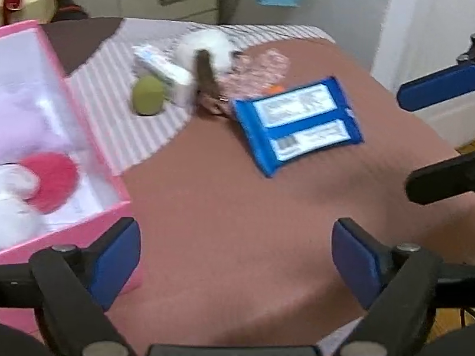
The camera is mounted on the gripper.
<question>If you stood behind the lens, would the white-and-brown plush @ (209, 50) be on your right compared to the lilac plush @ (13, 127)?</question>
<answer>Yes.</answer>
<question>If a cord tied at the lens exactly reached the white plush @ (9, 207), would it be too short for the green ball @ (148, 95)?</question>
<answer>Yes.</answer>
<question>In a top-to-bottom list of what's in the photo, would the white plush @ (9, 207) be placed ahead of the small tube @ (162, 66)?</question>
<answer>No.</answer>
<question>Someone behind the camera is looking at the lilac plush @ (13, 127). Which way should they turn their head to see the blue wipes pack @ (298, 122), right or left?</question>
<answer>Right.</answer>
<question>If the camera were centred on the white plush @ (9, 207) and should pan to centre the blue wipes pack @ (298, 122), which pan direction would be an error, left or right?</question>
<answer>Left.</answer>
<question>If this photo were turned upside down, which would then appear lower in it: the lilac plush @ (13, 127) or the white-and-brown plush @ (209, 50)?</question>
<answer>The white-and-brown plush.</answer>
